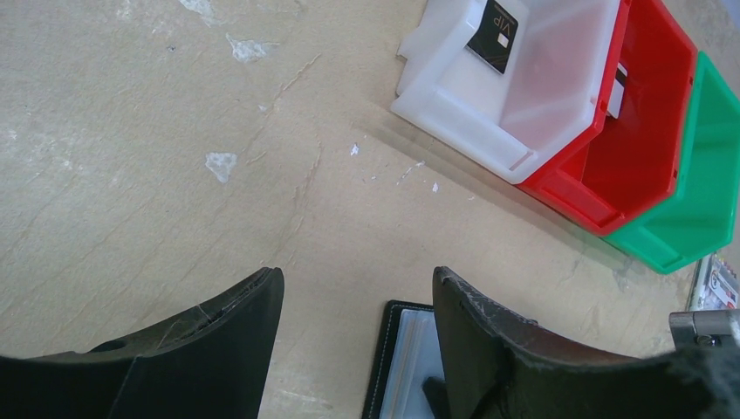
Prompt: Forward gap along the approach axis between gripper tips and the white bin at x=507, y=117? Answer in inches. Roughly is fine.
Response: That'd be 7 in.

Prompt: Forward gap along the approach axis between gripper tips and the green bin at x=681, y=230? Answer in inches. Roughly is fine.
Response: That'd be 6 in.

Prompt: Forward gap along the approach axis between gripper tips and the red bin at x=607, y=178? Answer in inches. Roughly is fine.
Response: That'd be 7 in.

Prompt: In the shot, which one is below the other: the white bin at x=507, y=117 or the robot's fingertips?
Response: In the shot, the robot's fingertips are below the white bin at x=507, y=117.

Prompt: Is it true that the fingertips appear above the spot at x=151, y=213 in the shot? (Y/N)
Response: N.

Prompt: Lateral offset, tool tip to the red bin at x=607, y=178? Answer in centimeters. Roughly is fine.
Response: I'd say 22 cm to the right.

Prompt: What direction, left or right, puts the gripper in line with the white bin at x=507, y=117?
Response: The answer is right.

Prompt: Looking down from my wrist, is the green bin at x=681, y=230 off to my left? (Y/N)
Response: N.

